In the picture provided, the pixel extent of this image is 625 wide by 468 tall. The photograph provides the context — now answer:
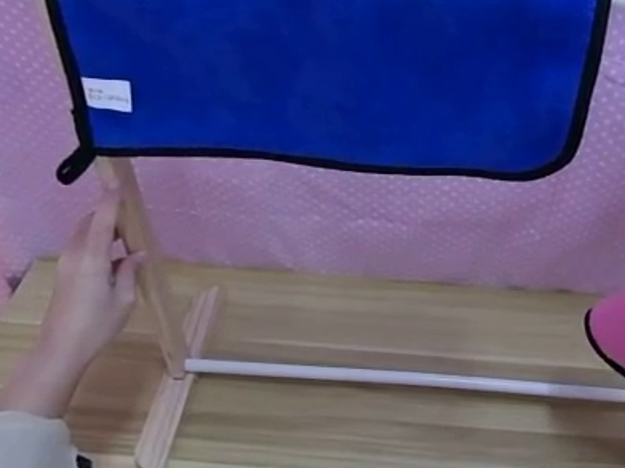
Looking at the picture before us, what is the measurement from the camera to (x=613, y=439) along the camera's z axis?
65.7 centimetres

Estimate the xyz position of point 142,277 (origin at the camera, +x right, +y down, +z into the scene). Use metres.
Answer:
(-0.130, 0.038, 0.603)

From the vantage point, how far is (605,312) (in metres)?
0.532

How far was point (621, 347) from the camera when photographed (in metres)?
0.527

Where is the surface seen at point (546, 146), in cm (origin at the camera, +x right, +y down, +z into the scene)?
(13.5, -5.6, 41.3)

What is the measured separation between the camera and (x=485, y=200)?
0.679 m

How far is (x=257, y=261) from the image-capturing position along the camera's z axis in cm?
81.6

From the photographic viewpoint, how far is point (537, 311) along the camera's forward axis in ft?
2.458

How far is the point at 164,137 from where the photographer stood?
1.535 feet

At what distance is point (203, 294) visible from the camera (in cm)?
79.7

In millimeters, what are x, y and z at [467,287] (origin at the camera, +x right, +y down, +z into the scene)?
(171, 65, 806)

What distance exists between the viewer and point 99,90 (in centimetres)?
44.2

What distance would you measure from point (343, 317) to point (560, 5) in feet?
1.526
